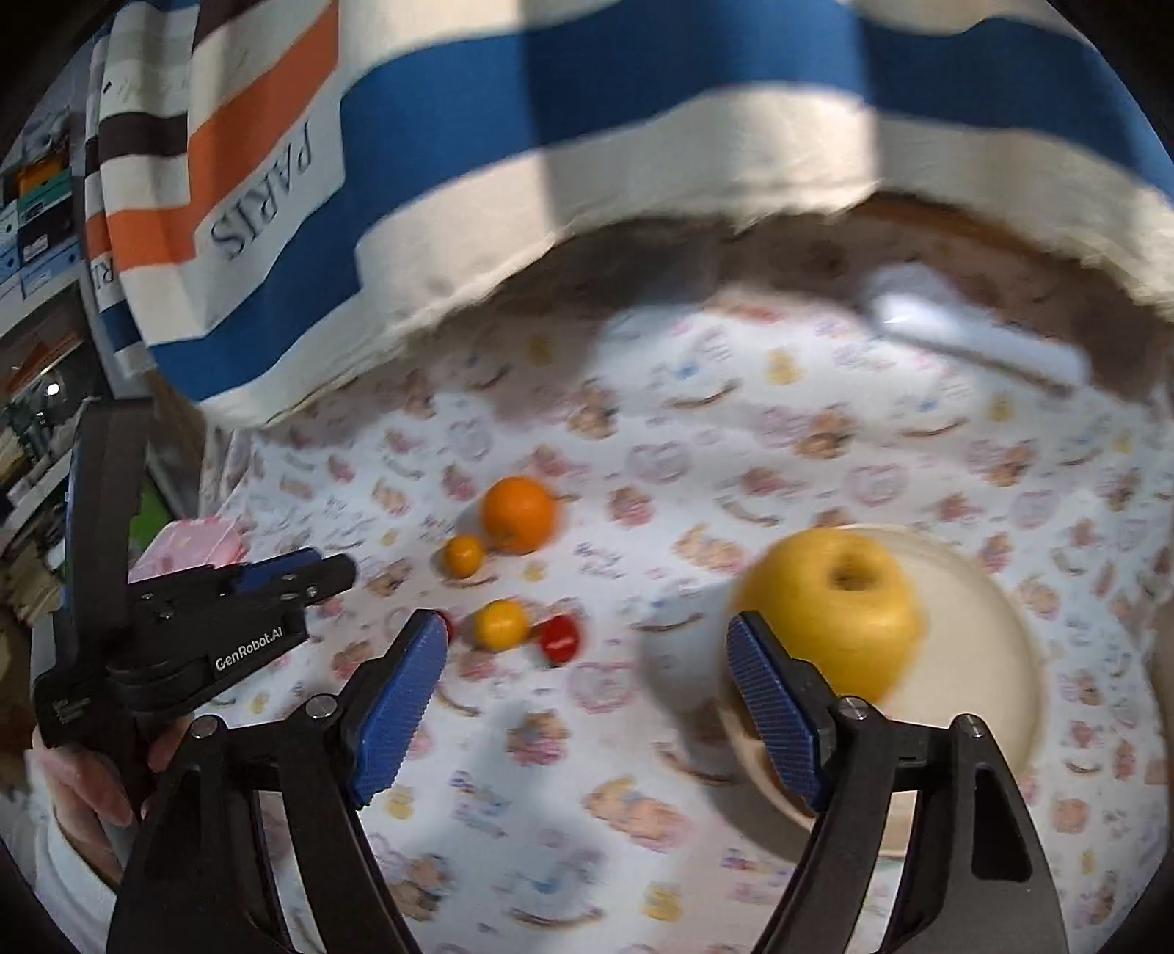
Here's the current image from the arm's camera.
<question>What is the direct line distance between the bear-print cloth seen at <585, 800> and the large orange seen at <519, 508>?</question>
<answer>~176 mm</answer>
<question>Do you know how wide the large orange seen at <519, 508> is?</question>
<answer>~48 mm</answer>
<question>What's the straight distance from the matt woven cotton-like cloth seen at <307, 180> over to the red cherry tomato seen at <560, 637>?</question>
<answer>~307 mm</answer>
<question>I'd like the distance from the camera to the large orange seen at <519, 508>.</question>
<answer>~281 mm</answer>
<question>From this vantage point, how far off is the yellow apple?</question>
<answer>~147 mm</answer>
